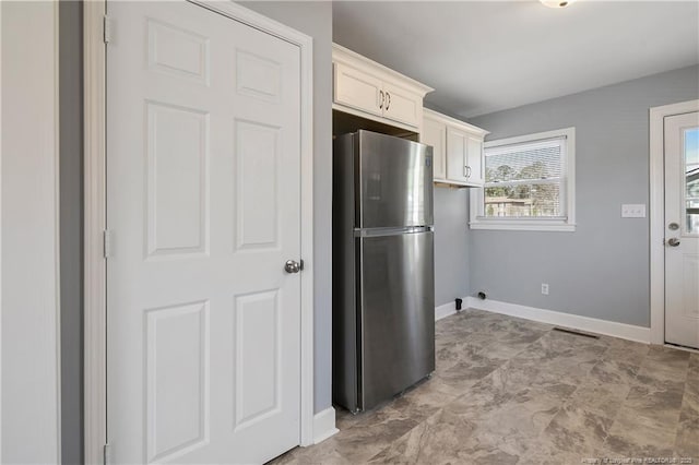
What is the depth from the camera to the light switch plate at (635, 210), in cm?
330.3
